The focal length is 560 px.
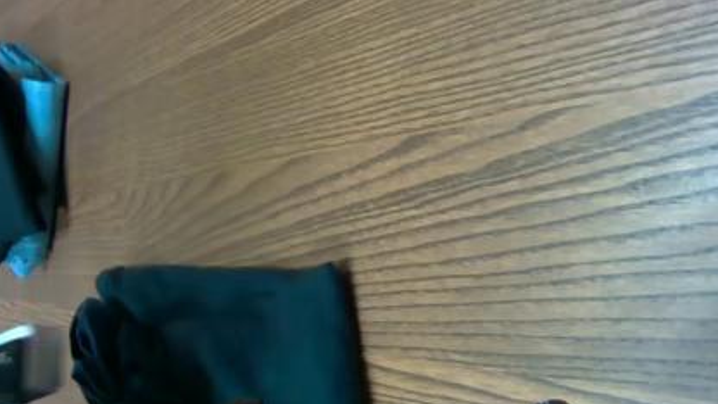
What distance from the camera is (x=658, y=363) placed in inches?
8.41

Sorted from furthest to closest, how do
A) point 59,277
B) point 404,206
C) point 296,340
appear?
point 59,277 > point 296,340 > point 404,206

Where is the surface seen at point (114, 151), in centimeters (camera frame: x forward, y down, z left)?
(54.4, -4.7, 22.8)

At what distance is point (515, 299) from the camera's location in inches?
10.14

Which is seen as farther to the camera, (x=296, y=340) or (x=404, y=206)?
(x=296, y=340)

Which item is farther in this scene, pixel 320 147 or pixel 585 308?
pixel 320 147

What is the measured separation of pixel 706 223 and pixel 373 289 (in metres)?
0.17

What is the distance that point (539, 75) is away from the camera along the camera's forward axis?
9.69 inches

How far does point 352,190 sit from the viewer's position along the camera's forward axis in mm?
329

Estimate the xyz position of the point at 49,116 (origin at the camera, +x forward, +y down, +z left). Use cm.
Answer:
(60.5, -8.8, 32.0)

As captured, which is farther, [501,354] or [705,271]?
[501,354]

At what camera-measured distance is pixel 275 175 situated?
37.8 centimetres

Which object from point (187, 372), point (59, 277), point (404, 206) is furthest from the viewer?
point (59, 277)

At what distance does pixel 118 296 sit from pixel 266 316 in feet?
0.62

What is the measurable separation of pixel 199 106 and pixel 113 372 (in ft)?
0.71

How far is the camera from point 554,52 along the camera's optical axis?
24.1 centimetres

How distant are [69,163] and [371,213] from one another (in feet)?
1.45

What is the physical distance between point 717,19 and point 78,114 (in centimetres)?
58.3

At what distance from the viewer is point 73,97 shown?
60.6 centimetres

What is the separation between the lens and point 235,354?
0.38m

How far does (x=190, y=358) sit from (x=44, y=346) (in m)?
0.10

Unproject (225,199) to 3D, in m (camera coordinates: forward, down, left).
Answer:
(0.421, -0.001, 0.098)

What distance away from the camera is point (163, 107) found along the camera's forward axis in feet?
1.57
